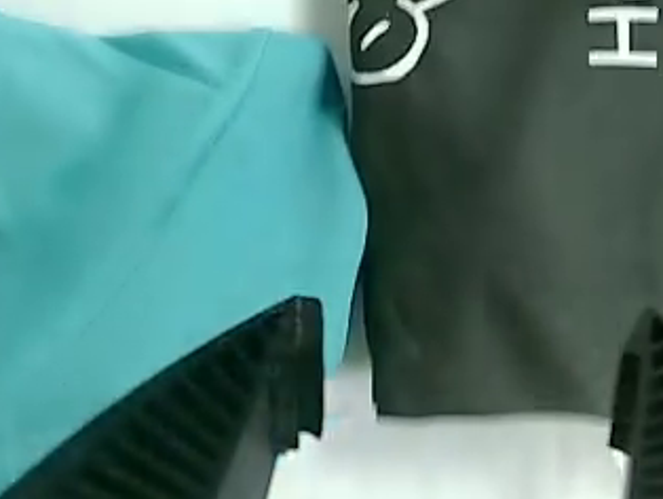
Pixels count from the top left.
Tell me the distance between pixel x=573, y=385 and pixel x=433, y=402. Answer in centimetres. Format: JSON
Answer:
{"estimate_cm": 3.6}
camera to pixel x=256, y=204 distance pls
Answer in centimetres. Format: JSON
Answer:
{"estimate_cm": 27.5}
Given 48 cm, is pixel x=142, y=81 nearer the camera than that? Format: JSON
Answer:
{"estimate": true}
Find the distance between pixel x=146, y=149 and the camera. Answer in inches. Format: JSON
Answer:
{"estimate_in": 10.8}
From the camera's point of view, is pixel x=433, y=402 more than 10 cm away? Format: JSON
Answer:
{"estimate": true}
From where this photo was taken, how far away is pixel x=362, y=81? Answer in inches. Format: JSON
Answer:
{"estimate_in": 10.3}
